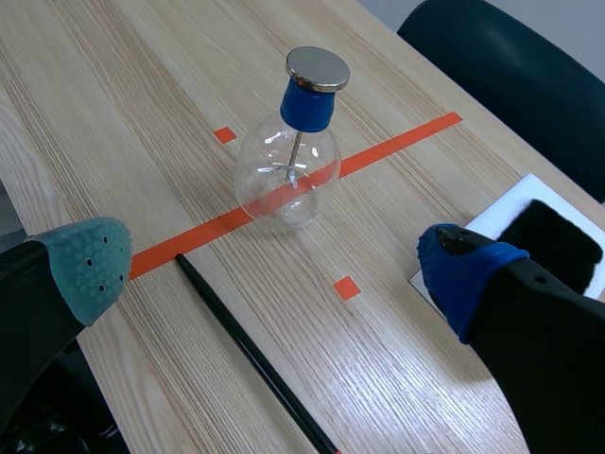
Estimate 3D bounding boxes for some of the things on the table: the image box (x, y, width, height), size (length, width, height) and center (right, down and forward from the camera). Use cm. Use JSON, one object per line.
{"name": "clear glass flask", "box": [234, 47, 116, 182], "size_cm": [7.4, 7.2, 15.5], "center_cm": [-1.0, -5.6, 31.1]}

